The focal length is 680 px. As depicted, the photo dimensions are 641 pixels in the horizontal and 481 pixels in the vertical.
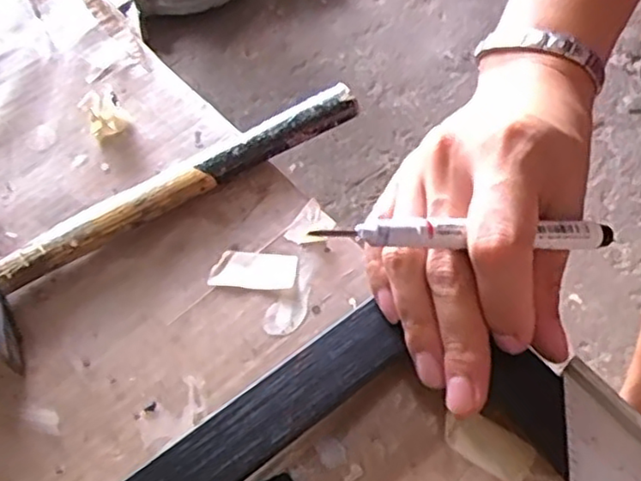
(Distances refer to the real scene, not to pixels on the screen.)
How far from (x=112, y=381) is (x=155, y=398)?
0.069ft

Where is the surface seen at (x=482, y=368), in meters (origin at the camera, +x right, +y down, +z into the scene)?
(0.059, 0.046, 0.246)

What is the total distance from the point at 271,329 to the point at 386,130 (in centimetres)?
106.6

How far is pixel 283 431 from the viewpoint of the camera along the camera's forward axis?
0.249 m

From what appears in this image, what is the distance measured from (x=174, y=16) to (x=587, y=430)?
1.411 meters

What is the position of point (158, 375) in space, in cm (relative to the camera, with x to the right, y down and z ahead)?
(-7.0, 5.8, 29.1)

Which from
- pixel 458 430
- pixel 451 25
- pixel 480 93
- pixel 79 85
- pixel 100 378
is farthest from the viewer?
pixel 451 25

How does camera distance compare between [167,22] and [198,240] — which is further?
[167,22]

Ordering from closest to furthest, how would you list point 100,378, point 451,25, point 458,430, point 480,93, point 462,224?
point 462,224, point 458,430, point 100,378, point 480,93, point 451,25

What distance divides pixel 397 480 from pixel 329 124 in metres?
0.171

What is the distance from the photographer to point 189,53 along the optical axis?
146.7 centimetres

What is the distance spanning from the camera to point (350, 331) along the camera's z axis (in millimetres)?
270

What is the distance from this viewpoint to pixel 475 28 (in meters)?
1.505

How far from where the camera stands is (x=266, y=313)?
29.8cm

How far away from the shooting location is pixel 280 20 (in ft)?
4.941

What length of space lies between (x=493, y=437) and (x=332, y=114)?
0.168 m

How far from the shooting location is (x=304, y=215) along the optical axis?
1.054ft

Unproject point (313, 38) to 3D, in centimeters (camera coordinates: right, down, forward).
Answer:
(-1.5, -44.2, 148.1)

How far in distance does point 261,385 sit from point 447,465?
0.254ft

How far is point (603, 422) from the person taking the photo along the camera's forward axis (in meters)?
0.243

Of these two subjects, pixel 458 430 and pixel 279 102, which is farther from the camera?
pixel 279 102

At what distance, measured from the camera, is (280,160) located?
4.136 feet

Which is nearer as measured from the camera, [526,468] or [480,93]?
[526,468]
